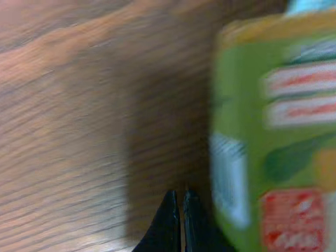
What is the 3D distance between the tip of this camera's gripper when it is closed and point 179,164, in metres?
0.018

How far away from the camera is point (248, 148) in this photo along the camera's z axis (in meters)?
0.060

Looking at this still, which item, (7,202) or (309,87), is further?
(7,202)

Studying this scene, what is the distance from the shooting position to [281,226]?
57 millimetres

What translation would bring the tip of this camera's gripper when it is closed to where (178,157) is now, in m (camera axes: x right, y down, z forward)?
(0.001, -0.021, 0.004)

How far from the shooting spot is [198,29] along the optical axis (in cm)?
9.6

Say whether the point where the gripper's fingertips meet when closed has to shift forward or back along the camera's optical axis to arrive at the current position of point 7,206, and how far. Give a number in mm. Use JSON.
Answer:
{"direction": "forward", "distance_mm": 17}

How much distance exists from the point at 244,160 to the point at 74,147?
0.078 meters

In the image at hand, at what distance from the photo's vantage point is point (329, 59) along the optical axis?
55 millimetres

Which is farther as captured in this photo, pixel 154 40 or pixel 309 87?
pixel 154 40

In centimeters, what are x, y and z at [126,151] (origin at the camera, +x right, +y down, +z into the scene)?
(-1.8, 1.1, 10.2)

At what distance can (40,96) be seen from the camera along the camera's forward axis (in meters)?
0.108

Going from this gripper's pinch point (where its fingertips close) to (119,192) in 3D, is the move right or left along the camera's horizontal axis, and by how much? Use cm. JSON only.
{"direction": "left", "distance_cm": 2.5}

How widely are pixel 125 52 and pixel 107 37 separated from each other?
0.011 meters

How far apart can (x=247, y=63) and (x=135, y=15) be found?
0.205 feet

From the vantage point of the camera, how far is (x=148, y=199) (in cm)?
10.1

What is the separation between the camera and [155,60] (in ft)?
0.326

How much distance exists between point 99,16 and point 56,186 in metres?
0.081

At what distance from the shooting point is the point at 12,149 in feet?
0.364

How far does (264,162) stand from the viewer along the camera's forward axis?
5.8 cm

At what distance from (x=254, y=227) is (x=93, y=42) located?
0.318ft

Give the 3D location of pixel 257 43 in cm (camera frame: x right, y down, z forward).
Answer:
(2.4, -2.2, 5.9)

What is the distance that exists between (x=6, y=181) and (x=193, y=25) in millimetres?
114

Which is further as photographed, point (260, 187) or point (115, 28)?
point (115, 28)

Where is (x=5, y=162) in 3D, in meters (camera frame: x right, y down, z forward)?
(-0.079, 0.017, 0.112)
